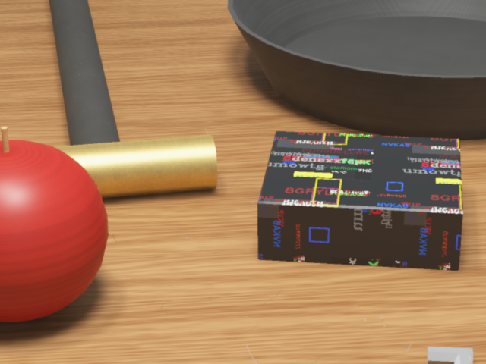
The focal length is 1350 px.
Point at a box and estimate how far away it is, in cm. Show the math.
Position in the image: (361, 201)
Opposite edges: (259, 194), (462, 205)
Size in pixels = √((462 − 259)² + (205 − 194)²) = 203 px
True size ≈ 8.8 cm
Distance = focal length × true size ÷ size in pixels = 1350 × 8.8 ÷ 203 = 58.5 cm
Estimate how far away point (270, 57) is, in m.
0.728
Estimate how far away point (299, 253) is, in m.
0.594
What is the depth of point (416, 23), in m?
0.867
